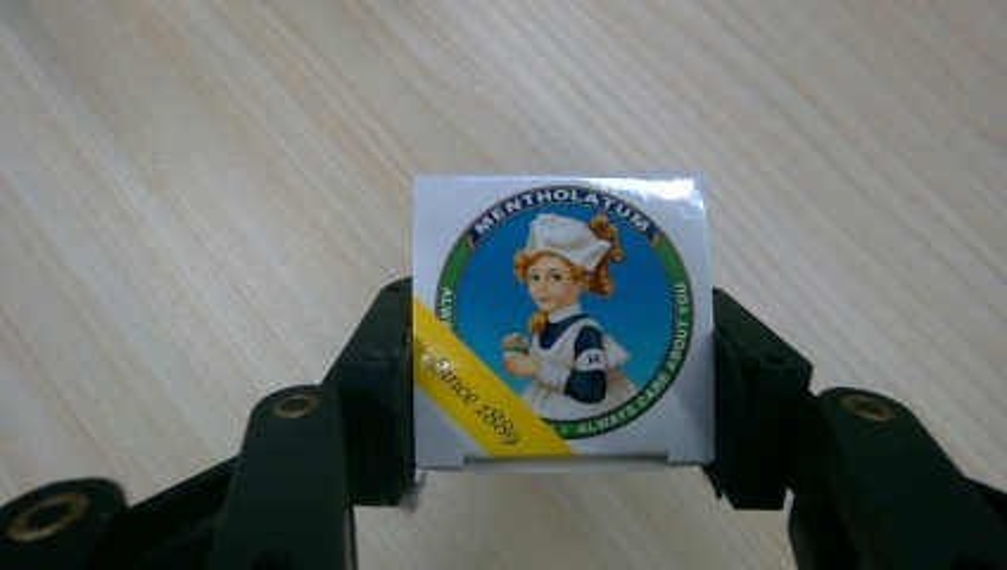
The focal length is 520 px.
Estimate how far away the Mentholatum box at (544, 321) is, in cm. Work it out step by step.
Physical span ≈ 4.7 cm
Edge pixels: (413, 323), (710, 320)
Span in pixels = sqrt((710 - 413)^2 + (323 - 320)^2) = 297 px
Distance = focal length * physical span / span in pixels = 520 * 4.7 / 297 = 8.2 cm
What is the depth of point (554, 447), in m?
0.079
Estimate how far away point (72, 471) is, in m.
0.176
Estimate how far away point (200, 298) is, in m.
0.187
